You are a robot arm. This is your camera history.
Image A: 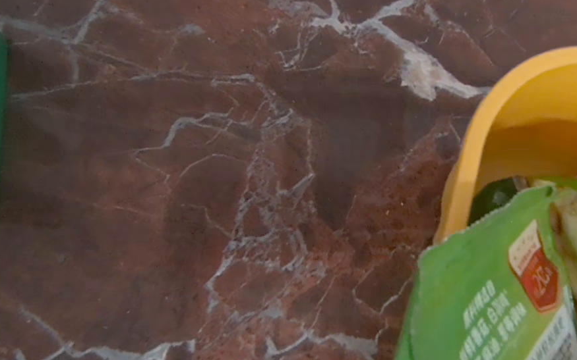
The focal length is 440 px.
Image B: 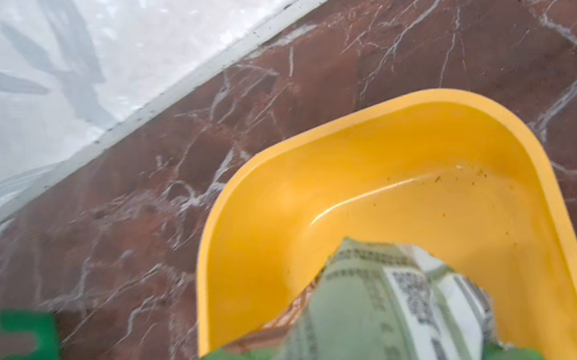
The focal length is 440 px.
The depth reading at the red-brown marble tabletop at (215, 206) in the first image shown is 7.8 in.
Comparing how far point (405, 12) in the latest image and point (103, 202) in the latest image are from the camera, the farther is point (103, 202) in the latest image.
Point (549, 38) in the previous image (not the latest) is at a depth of 7.9 in.
